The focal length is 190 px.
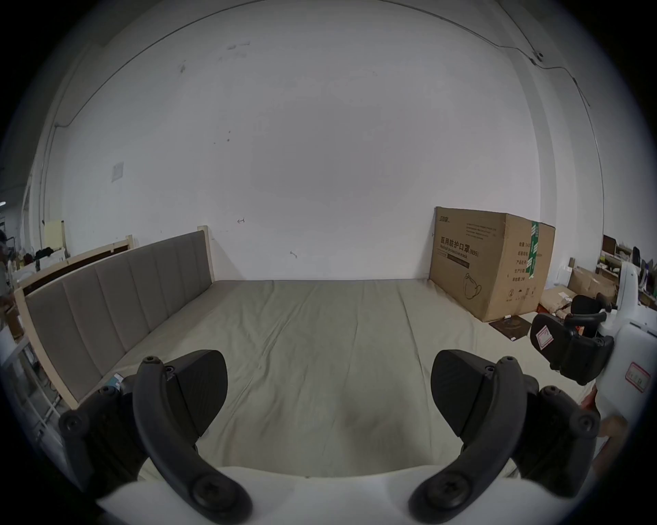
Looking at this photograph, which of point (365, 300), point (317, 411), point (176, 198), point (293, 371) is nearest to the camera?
point (317, 411)

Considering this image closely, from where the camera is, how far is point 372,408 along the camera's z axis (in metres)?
0.38

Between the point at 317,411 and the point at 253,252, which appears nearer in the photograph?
the point at 317,411

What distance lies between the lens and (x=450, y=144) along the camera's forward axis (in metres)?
1.00

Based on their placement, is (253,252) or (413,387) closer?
(413,387)

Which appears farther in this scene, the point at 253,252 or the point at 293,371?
the point at 253,252

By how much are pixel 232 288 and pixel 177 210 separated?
2.397 feet

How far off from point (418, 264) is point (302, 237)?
2.601 ft

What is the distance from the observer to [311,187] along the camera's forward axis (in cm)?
109.2

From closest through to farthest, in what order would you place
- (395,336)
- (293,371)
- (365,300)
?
(293,371), (395,336), (365,300)

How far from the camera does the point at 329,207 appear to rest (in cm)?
112.9

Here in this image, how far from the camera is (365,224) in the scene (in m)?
1.16

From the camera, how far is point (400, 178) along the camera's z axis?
1086mm

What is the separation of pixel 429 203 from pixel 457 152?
45.7 centimetres

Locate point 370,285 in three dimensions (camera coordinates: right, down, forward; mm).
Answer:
(247, 133, 1131)

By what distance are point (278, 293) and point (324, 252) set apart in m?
0.38

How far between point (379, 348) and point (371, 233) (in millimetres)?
752

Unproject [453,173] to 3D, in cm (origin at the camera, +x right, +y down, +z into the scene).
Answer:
(85.2, -61.7, 106.6)

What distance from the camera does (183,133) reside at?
36.40 inches

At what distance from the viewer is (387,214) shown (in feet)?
3.77

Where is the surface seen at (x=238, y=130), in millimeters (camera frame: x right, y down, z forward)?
(-574, -848, 964)

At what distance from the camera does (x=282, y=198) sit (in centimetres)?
110.4

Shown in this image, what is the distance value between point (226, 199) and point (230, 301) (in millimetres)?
642
